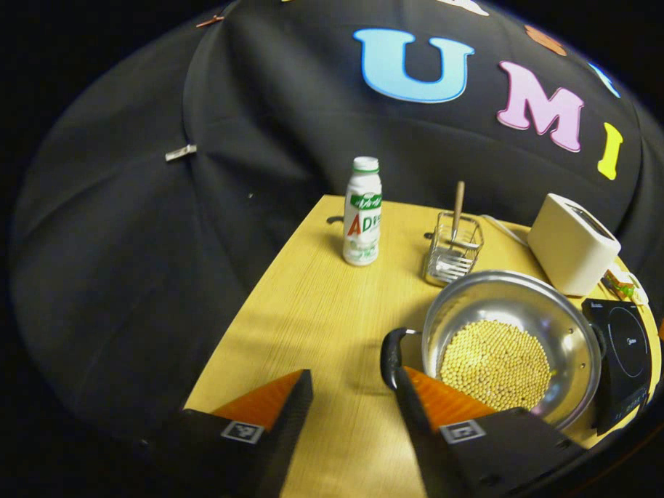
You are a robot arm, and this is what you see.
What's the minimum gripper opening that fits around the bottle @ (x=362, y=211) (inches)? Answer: 2.1 inches
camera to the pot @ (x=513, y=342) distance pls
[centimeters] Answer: 28.0 centimeters
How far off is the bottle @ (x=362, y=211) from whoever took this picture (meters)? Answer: 0.332 meters
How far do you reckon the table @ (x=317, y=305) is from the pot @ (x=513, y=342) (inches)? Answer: 12.0 inches
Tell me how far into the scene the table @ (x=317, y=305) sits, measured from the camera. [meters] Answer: 0.334 meters
